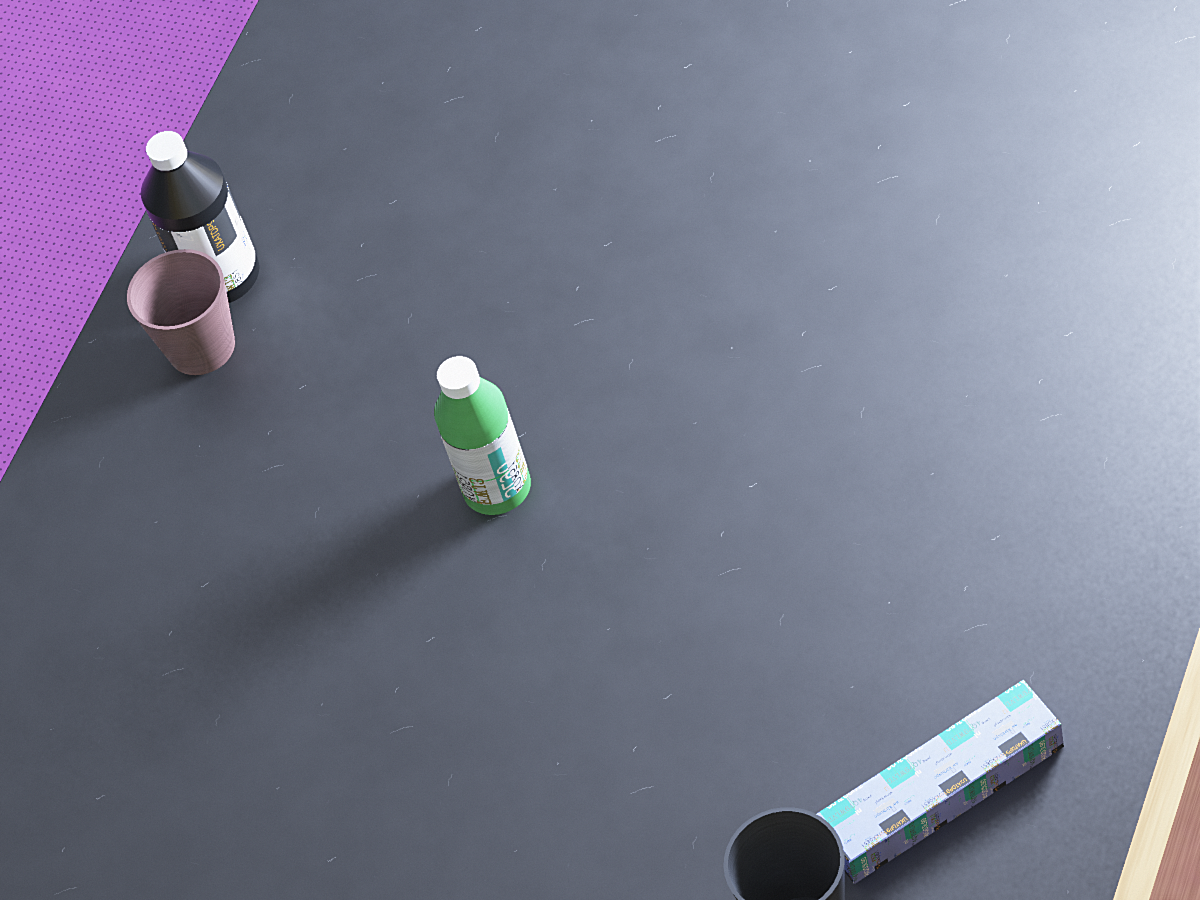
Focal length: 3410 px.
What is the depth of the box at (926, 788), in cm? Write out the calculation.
True span: about 18.0 cm
Edges: (842, 844), (1048, 709)
Span in pixels = sqrt((1048 - 842)^2 + (844 - 709)^2) = 246 px
Distance = focal length * true span / span in pixels = 3410 * 18.0 / 246 = 249.5 cm
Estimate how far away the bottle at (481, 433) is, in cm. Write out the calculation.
True span: about 5.4 cm
Edges: (445, 446), (512, 423)
Span in pixels = sqrt((512 - 445)^2 + (446 - 423)^2) = 71 px
Distance = focal length * true span / span in pixels = 3410 * 5.4 / 71 = 259.4 cm
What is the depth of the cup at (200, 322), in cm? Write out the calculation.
True span: about 10.2 cm
Edges: (152, 259), (228, 358)
Span in pixels = sqrt((228 - 152)^2 + (358 - 259)^2) = 125 px
Distance = focal length * true span / span in pixels = 3410 * 10.2 / 125 = 278.3 cm
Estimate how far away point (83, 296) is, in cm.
370.9
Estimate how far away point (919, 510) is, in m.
2.611
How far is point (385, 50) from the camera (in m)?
2.975
